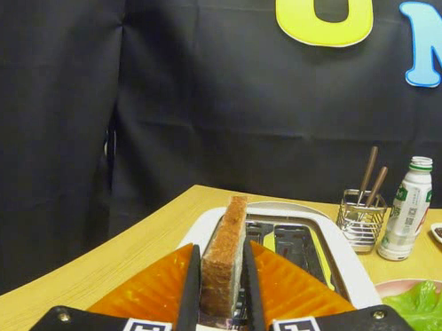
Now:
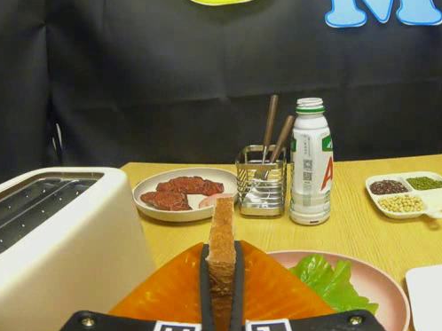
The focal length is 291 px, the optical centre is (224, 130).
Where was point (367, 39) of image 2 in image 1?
[438, 100]
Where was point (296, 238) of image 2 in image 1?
[389, 270]
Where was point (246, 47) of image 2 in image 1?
[335, 90]
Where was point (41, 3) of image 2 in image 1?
[121, 2]
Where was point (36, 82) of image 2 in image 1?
[105, 85]
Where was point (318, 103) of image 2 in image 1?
[428, 163]
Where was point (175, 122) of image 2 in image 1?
[252, 151]
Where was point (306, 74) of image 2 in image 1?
[383, 126]
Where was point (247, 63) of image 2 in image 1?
[333, 106]
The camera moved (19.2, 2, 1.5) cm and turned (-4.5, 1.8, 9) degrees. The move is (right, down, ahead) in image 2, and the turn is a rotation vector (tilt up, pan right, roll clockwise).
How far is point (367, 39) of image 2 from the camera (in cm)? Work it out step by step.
Same point in image 1: (438, 100)
Lens distortion: too large to triangulate
Estimated depth ≈ 65.6 cm
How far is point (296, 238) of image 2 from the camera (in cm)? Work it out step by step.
Same point in image 1: (389, 270)
Lens distortion: too large to triangulate
Estimated depth ≈ 37.7 cm
